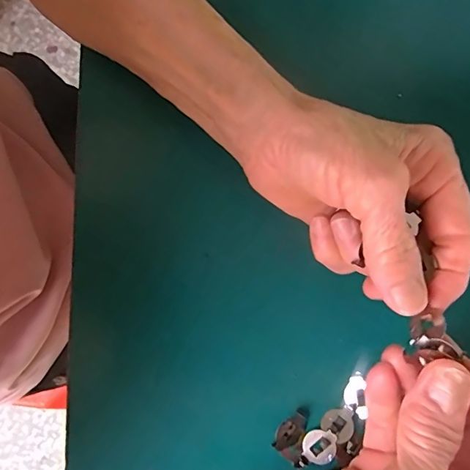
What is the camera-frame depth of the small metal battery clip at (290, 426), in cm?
23.8
